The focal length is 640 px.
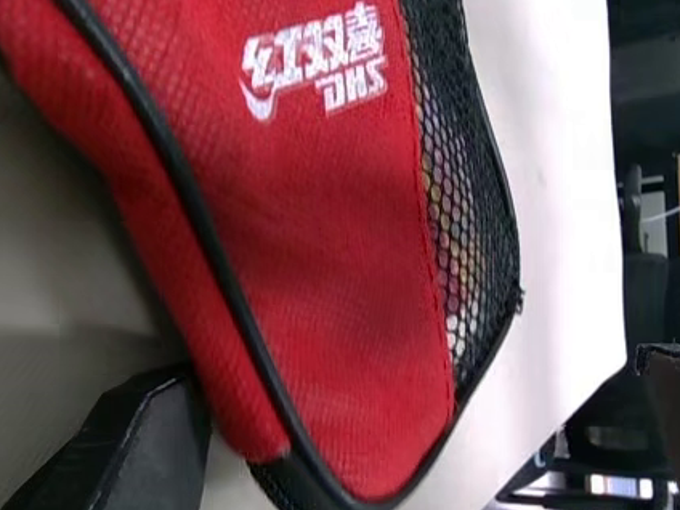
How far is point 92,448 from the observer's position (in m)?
0.069

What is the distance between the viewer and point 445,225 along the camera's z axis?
0.156m

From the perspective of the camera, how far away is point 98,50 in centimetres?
7.3

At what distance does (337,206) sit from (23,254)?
0.052 meters

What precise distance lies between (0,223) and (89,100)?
0.064ft

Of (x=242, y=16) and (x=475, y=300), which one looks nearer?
(x=242, y=16)

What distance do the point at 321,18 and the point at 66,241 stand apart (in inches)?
2.31

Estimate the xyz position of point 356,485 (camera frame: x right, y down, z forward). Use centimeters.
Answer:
(0.3, 4.1, 10.9)

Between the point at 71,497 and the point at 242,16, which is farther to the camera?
the point at 242,16

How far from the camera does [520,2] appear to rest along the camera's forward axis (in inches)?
12.42

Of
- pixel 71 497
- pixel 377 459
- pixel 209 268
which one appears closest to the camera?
pixel 71 497

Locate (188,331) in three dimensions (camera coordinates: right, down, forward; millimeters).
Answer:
(-21, 11, 88)

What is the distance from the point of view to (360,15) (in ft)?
0.401

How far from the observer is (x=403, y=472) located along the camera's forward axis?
0.125 metres

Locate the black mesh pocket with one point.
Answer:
[473, 218]

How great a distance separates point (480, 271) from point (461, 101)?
4.6cm

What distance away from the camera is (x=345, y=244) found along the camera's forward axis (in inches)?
4.56

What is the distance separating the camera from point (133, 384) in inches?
3.40
